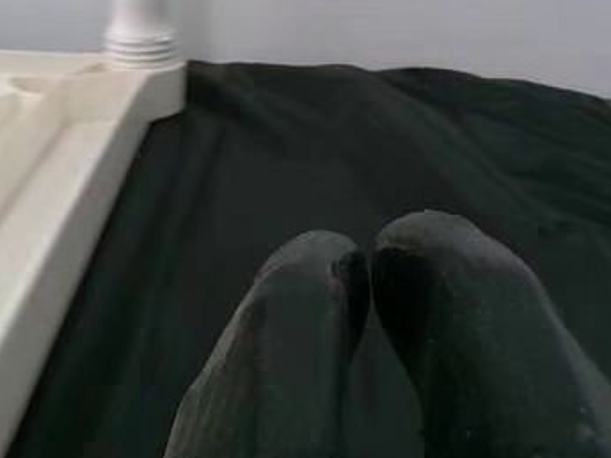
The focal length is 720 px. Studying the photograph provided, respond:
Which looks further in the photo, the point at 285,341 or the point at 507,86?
the point at 507,86

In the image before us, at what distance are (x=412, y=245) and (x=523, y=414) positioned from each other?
30mm

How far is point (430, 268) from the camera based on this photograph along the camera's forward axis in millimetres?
81

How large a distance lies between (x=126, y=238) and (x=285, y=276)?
246mm

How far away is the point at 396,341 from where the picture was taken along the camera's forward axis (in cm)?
9.2

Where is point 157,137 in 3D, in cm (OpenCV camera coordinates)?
(-8.7, -5.4, 42.1)

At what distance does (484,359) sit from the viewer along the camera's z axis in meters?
0.067

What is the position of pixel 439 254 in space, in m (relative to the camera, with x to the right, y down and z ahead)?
(0.015, 0.003, 0.082)

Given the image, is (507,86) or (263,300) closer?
(263,300)

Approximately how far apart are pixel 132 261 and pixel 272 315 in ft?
0.777

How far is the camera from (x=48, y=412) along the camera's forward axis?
219 millimetres

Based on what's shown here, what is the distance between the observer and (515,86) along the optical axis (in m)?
0.522

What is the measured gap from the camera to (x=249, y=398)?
0.065 m

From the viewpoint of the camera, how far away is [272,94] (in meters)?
0.473

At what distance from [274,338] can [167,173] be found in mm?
323

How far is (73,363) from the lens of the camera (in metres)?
0.241

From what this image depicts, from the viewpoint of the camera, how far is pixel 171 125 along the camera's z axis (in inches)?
17.27

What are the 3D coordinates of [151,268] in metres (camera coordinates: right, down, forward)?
(-0.063, 0.016, 0.296)

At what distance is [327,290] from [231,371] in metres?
0.014

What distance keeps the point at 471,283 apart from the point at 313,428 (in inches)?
0.95
